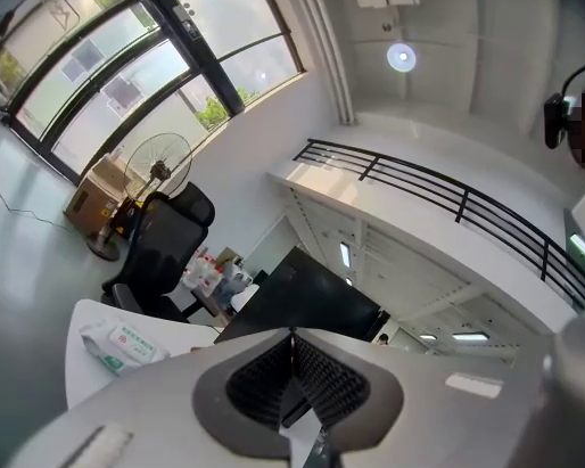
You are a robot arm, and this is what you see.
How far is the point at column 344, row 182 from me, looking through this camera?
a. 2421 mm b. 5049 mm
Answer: a
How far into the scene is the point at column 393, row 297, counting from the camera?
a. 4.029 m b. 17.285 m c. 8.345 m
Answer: a
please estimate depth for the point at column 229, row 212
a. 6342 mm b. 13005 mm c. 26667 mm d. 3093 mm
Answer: d
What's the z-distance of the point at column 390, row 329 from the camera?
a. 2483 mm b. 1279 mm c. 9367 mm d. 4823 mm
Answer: d
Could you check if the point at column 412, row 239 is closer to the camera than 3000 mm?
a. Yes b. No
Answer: a
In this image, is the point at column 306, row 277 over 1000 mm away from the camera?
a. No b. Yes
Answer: a
